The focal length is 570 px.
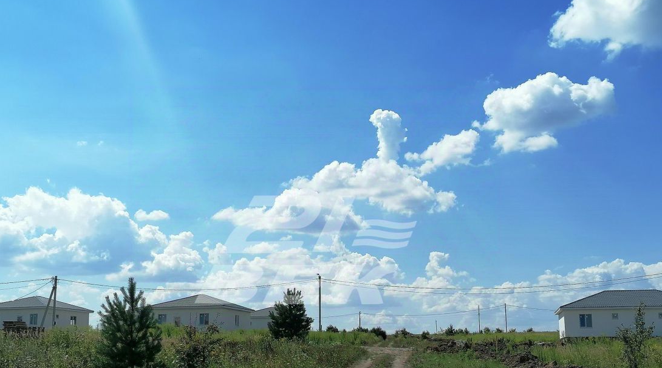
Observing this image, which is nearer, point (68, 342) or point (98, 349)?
point (98, 349)

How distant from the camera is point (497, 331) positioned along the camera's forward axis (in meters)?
71.0

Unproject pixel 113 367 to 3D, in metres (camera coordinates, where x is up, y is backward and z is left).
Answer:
(-6.12, -18.73, 7.26)

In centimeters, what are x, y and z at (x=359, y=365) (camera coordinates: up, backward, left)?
(-831, -2614, -129)

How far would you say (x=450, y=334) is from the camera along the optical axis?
69.6 meters

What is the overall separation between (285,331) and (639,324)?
21.3 meters

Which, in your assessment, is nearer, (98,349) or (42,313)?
(98,349)

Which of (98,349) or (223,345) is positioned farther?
(223,345)

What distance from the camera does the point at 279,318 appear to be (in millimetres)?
37765

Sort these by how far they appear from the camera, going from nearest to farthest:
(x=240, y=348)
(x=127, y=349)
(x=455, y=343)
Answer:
(x=127, y=349), (x=240, y=348), (x=455, y=343)

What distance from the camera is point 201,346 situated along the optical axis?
19406 mm

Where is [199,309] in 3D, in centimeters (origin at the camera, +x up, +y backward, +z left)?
(-1372, -6196, 1441)

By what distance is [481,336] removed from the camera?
5995 cm

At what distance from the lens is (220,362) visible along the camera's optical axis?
762 inches

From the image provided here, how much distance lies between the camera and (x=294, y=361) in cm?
1974

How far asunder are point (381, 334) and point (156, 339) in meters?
41.1

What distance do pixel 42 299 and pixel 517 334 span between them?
180ft

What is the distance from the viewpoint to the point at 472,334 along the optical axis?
66.9 meters

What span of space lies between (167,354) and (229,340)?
12.7 metres

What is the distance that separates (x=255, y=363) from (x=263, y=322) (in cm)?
5869

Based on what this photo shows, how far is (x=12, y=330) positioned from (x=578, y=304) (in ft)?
161

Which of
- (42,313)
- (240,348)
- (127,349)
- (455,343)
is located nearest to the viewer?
(127,349)

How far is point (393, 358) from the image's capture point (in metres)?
32.3
